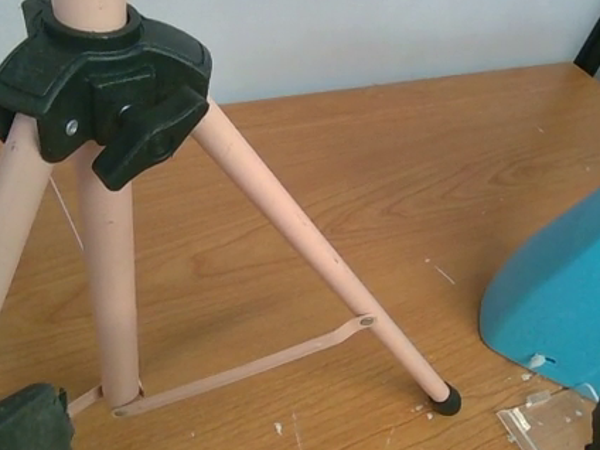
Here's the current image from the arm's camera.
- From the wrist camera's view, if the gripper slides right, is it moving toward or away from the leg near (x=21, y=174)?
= away from
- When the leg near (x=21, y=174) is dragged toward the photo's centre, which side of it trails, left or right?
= left
